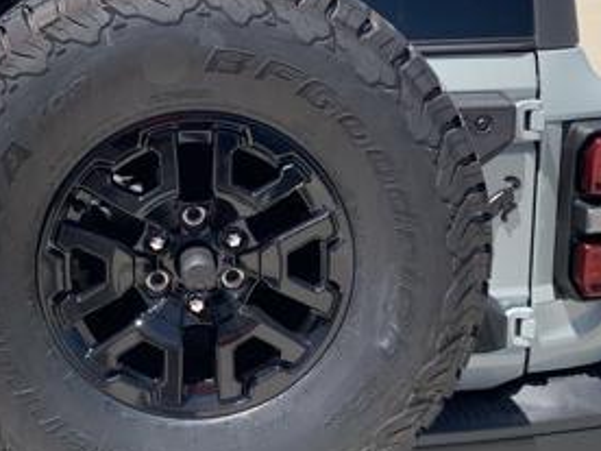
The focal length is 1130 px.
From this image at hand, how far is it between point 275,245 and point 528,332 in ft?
2.27

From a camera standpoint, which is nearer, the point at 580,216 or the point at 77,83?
the point at 77,83

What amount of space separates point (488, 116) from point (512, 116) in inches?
2.1

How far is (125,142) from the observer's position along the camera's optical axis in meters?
1.89

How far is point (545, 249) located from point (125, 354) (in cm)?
92

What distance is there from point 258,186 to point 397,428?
19.1 inches

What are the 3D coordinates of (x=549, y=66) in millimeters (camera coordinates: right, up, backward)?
(502, 322, -2331)

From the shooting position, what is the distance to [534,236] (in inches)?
92.9

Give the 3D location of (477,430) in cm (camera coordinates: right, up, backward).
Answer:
(35, -41, -229)

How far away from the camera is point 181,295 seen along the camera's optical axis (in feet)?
6.50

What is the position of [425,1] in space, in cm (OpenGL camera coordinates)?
(26, 46, -234)

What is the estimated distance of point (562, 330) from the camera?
7.94 feet

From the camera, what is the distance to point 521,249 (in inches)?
92.7

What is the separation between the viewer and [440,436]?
2264mm

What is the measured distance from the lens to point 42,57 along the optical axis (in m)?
1.76

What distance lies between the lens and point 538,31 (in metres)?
2.35

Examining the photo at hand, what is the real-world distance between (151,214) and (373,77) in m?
0.44

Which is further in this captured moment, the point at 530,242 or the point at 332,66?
the point at 530,242

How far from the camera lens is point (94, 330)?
200 cm

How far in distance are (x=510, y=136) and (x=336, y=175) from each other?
52 centimetres
